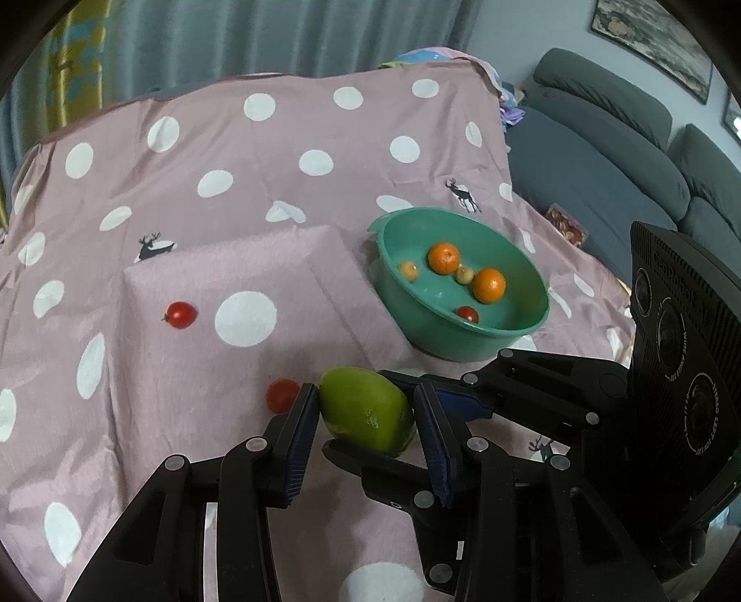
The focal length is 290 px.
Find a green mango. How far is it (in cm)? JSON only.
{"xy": [366, 410], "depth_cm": 10.9}
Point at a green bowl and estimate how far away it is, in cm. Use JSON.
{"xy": [423, 306], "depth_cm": 23.7}
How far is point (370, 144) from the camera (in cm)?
53.7
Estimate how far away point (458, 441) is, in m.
0.08
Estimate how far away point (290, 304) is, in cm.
29.7
